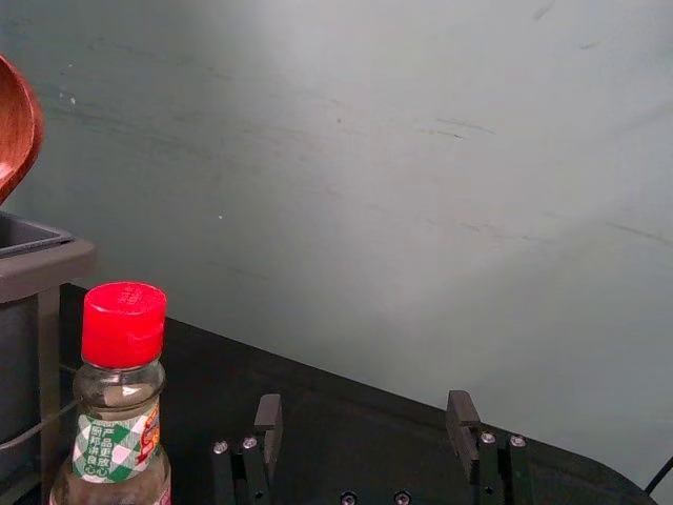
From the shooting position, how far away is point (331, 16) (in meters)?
0.615

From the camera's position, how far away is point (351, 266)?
2.311ft

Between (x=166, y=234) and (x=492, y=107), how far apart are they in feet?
1.959

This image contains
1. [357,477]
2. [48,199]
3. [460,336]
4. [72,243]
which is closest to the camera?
[72,243]

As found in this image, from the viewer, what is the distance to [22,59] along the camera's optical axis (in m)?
0.750

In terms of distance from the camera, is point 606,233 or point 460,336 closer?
point 606,233

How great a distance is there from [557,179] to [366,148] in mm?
286

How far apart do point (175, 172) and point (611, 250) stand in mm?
720

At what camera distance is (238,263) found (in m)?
0.753

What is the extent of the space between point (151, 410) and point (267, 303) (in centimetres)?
58.9

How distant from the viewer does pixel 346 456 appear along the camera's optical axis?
32.4cm

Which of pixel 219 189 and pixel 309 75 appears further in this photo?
pixel 219 189

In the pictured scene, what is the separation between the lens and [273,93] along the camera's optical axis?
2.171ft

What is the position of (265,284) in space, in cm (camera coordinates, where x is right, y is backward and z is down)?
(-12.7, -75.1, 5.6)

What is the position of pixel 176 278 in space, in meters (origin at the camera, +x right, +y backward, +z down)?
(-0.306, -0.793, 0.048)

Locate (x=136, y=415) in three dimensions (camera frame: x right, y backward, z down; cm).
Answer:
(-8.1, -16.6, 6.5)

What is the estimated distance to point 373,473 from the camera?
31.4 centimetres

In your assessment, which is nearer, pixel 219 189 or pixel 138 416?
pixel 138 416

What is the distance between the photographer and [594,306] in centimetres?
63.3

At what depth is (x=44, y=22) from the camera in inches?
28.41

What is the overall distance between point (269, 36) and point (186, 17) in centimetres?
14.6

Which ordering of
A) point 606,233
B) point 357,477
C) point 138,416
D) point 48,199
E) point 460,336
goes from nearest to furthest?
point 138,416 < point 357,477 < point 606,233 < point 460,336 < point 48,199

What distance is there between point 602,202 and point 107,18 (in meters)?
0.842
